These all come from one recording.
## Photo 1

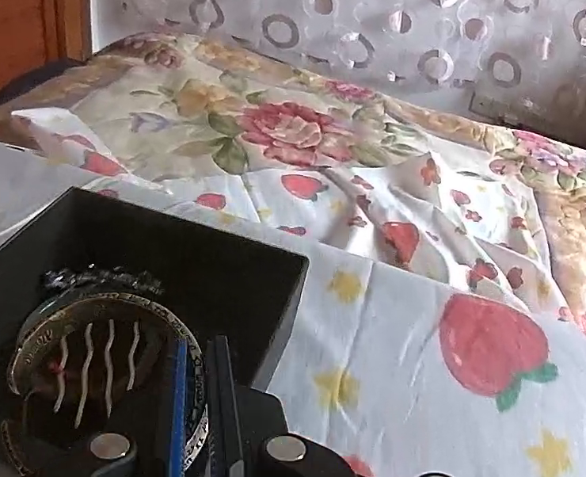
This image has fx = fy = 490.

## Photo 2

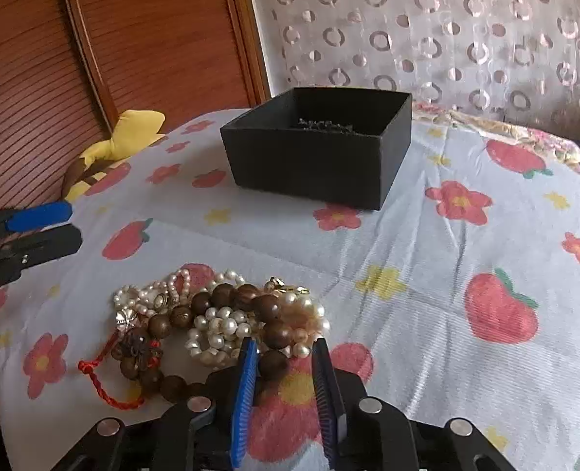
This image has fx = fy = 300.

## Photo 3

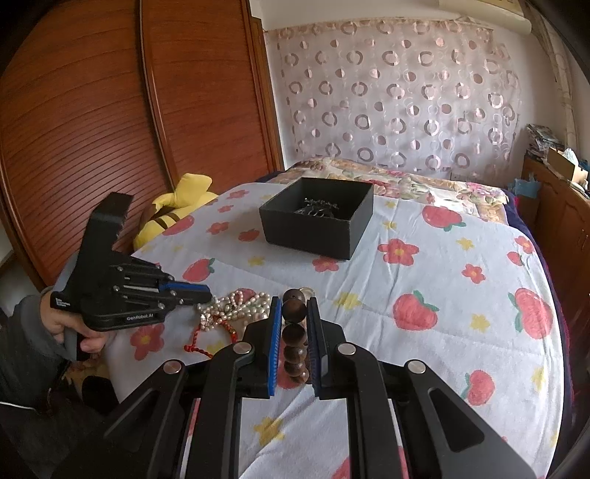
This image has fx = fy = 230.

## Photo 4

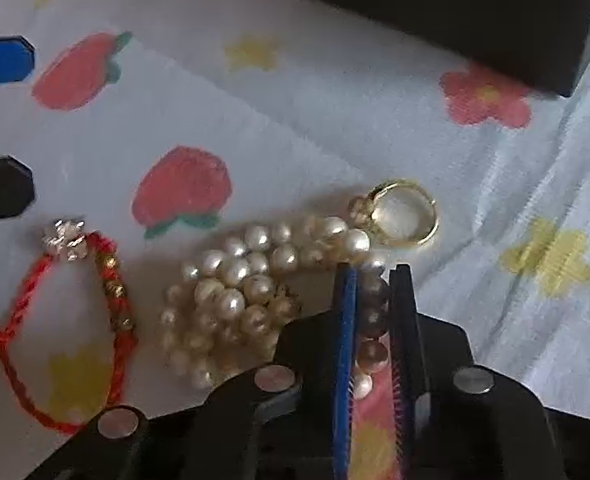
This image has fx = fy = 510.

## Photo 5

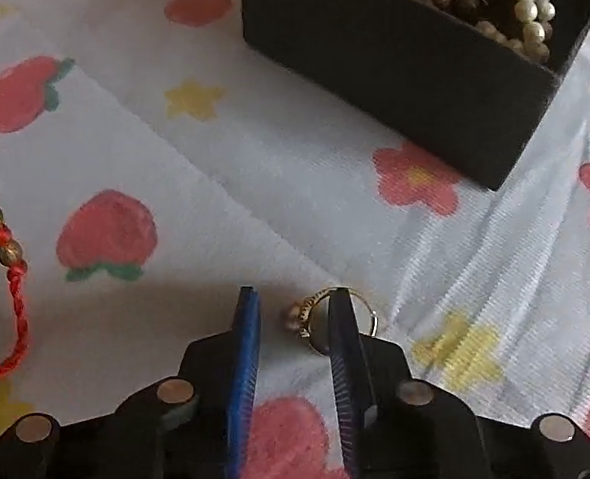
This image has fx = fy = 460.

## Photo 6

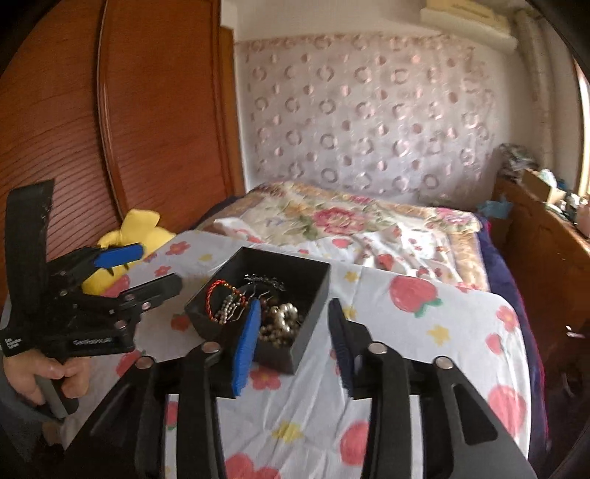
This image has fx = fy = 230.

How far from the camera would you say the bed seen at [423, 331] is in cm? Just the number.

23.4

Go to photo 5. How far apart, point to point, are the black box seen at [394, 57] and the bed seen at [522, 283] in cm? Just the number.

8.7

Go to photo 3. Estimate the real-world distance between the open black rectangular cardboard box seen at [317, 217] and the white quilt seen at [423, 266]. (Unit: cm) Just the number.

14.5

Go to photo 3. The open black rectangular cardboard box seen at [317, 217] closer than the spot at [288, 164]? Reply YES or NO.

YES.

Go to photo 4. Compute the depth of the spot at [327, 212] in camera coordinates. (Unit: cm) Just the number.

14.9

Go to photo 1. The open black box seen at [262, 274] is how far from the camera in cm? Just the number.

21.8

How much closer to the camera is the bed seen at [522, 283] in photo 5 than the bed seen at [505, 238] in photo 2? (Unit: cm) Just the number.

2.8

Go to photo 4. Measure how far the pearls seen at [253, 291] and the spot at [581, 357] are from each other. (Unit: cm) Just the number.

8.7

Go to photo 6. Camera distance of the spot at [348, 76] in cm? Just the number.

145.4

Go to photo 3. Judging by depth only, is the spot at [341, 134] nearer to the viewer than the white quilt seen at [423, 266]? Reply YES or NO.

NO.

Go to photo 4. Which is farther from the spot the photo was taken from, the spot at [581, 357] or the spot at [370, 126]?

spot at [370, 126]

